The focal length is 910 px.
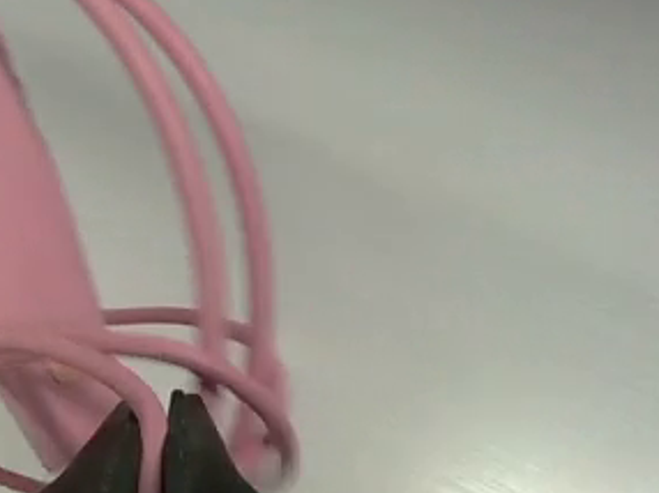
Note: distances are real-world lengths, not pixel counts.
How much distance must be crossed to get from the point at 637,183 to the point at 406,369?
16.8 centimetres

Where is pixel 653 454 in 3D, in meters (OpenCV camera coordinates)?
(0.152, 0.099, 0.451)

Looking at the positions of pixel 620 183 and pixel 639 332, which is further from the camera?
pixel 620 183

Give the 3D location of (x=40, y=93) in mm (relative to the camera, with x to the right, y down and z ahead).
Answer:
(-181, -97, 558)

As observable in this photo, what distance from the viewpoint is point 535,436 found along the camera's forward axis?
0.454m

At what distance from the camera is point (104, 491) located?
0.097 m

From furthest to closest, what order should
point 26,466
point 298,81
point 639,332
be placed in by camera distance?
1. point 298,81
2. point 639,332
3. point 26,466

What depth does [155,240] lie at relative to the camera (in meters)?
0.506

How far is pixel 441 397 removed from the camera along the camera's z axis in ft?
1.521

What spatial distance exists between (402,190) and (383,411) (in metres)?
0.130

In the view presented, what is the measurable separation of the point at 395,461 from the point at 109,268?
0.187 meters

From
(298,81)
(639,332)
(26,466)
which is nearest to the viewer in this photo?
(26,466)

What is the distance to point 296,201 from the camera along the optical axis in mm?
519

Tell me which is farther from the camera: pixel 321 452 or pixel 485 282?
pixel 485 282

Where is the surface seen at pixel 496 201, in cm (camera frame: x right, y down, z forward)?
(9.0, -2.4, 51.9)

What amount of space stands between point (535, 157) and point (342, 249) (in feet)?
0.402

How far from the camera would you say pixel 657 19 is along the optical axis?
0.581 metres

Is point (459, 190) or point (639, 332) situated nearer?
point (639, 332)

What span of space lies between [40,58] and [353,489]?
33.6cm

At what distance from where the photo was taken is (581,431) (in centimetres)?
45.6

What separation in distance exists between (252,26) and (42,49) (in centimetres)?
13.6

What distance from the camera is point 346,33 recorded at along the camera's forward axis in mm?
579

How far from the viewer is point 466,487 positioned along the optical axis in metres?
0.441
